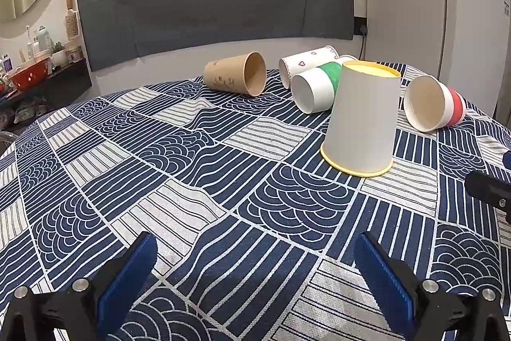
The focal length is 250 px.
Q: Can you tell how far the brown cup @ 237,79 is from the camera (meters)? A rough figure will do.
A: Looks like 0.34 meters.
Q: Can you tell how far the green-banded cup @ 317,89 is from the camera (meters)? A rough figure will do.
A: Looks like 0.28 meters.
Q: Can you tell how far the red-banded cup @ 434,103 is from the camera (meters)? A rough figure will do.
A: Looks like 0.24 meters.
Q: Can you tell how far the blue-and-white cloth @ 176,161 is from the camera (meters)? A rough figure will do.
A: Looks like 0.24 meters.
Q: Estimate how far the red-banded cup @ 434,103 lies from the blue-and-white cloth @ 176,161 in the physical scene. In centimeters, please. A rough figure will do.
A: Just about 32 centimeters.
